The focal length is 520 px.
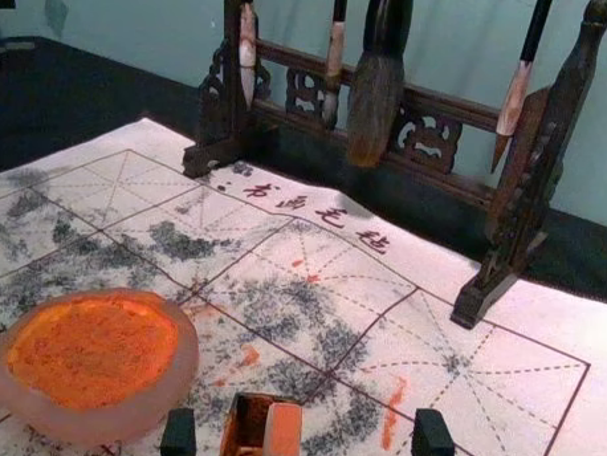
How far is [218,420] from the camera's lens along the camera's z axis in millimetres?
236

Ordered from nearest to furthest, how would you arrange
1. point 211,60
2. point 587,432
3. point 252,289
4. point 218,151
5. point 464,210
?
point 587,432 → point 252,289 → point 464,210 → point 218,151 → point 211,60

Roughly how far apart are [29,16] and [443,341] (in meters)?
0.796

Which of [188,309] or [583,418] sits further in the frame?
[188,309]

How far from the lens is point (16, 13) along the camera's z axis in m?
0.804

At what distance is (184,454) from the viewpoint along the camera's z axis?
0.141m

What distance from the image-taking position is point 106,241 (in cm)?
34.8

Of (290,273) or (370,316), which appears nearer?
(370,316)

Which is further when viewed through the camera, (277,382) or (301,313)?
(301,313)

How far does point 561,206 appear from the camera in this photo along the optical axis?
40.9 centimetres

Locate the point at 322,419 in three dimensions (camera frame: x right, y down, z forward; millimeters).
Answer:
(9, 89, 238)

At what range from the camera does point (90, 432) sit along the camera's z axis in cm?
21.4

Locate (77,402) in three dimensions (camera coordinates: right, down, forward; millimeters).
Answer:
(-99, 77, 221)

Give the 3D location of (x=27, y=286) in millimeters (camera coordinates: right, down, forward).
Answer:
(-166, 35, 304)

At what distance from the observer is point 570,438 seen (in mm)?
237

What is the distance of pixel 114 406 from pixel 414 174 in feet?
0.732

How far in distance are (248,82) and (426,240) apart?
17.8 centimetres

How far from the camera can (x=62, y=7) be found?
72.2 centimetres

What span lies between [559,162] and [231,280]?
0.652 ft

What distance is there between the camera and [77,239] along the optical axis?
1.144ft

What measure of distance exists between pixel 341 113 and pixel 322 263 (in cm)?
14.3

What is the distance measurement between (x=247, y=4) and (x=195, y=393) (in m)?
0.268

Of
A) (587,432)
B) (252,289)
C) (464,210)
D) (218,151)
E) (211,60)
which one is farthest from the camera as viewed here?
(211,60)
